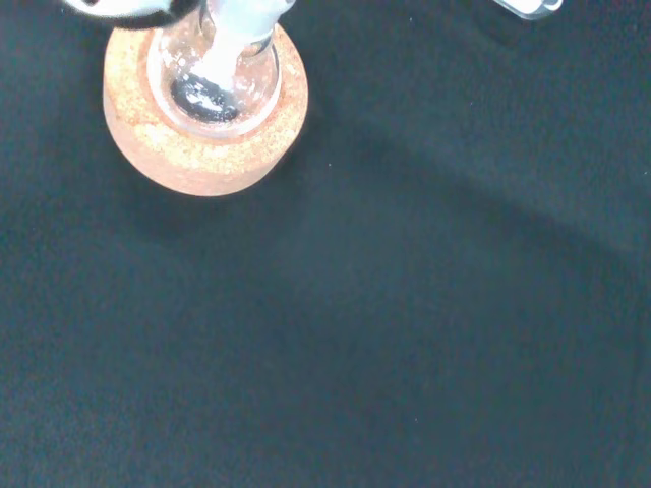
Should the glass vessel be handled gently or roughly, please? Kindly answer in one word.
Gently
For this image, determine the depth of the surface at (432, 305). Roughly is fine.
292 mm
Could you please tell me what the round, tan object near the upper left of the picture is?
It is a ring-shaped stand that looks like cork.
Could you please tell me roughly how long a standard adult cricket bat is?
A standard adult cricket bat is a little under one metre long.
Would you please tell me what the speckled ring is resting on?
It is resting on a dark, cloth-like surface.
